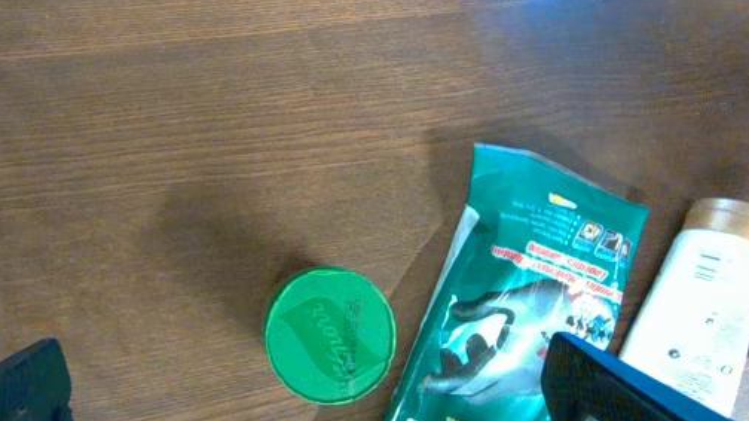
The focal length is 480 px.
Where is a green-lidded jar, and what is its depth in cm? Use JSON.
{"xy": [329, 320], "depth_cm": 24.4}
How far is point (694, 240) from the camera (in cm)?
32.7
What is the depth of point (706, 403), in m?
0.30
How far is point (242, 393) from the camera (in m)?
0.31
